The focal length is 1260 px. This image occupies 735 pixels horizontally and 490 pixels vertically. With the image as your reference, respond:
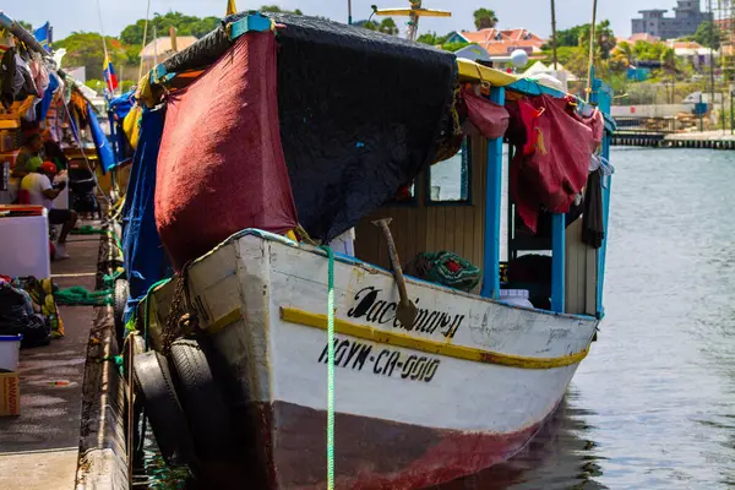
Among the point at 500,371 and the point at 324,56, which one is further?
the point at 500,371

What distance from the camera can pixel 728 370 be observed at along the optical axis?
15820 mm

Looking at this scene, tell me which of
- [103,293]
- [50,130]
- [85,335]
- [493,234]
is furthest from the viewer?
[50,130]

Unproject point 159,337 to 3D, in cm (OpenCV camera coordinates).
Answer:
(-143, 64, 867)

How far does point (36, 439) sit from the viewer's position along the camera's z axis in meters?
7.74

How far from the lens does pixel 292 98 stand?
770 centimetres

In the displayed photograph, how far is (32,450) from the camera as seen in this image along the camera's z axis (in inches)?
295

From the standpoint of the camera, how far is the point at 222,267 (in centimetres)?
730

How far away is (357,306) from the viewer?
7.52 m

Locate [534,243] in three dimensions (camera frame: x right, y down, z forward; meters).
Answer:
(1.52, -0.02, 11.43)

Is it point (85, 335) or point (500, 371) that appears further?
point (85, 335)

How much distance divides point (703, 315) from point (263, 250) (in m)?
14.8

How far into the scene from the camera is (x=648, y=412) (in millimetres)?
13414

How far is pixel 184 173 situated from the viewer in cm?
766

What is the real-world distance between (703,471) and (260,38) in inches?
243

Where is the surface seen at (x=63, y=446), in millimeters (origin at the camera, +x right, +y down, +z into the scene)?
(-1835, 1214, 7578)

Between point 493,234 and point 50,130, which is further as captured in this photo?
point 50,130

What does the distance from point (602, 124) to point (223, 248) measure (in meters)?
4.53

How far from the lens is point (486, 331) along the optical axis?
8.62m

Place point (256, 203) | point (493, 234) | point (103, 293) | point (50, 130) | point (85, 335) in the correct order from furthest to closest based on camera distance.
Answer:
point (50, 130) > point (103, 293) > point (85, 335) > point (493, 234) > point (256, 203)

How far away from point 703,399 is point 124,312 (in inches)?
266

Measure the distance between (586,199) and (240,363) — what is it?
4.54 meters

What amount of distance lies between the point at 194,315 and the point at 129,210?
102 inches
